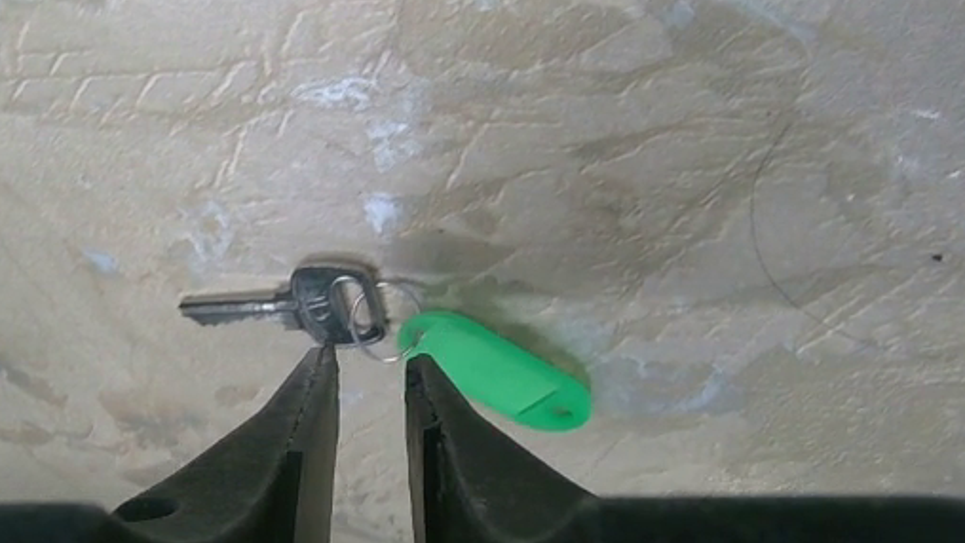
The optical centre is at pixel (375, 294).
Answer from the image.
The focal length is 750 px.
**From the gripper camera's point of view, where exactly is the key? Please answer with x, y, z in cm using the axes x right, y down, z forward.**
(-1.3, 0.1, 17.5)

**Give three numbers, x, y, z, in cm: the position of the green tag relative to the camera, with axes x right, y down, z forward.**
(2.9, 1.8, 17.0)

